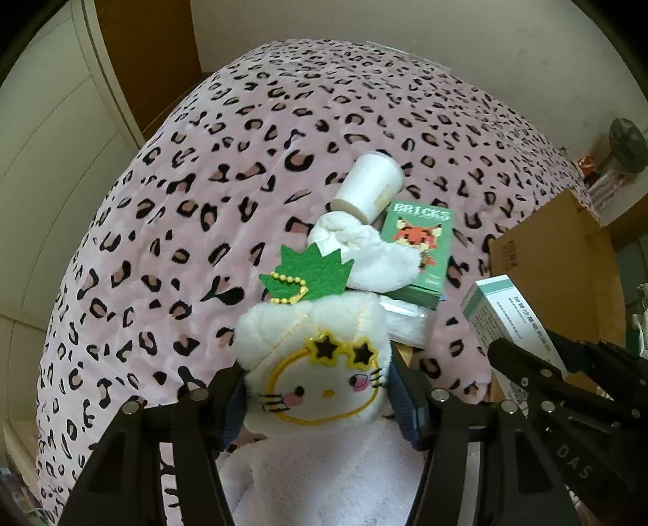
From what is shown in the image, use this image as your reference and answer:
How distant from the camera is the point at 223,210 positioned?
0.297 meters

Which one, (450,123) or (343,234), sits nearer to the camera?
(343,234)

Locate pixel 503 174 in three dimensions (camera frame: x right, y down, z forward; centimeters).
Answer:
(36.1, -20.6, 35.8)

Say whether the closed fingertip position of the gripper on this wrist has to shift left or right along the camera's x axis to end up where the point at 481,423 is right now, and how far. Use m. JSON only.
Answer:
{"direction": "right", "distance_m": 0.055}

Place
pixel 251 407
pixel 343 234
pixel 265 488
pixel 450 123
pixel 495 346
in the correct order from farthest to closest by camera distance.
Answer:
1. pixel 450 123
2. pixel 343 234
3. pixel 265 488
4. pixel 495 346
5. pixel 251 407

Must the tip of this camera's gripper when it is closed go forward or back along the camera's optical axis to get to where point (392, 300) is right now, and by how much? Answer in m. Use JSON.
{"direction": "forward", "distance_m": 0.100}

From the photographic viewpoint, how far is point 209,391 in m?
0.077

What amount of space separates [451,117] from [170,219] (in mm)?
566

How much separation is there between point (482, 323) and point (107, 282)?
1.323 feet

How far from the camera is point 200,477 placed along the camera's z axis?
4.1 cm

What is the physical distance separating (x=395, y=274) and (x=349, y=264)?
0.124 m

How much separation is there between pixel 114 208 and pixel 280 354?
38.3 centimetres

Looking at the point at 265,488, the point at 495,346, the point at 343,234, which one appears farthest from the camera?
the point at 343,234

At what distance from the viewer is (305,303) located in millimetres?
97

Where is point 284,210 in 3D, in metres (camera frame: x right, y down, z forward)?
(-0.043, -0.086, 0.301)

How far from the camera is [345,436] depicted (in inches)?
7.86

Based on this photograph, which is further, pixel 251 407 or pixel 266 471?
pixel 266 471

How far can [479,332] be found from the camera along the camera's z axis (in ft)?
0.454

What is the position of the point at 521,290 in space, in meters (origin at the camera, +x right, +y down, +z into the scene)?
(0.246, 0.014, 0.228)

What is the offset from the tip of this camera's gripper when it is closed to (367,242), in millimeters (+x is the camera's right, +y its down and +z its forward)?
(47, -70, 109)

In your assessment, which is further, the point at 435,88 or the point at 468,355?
the point at 435,88

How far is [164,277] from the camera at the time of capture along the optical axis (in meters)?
0.263

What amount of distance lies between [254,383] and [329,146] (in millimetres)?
342

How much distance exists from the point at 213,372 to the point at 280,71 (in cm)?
58.0

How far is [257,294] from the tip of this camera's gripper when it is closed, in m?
0.153

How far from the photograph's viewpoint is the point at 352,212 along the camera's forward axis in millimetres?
264

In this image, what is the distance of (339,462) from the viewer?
0.578ft
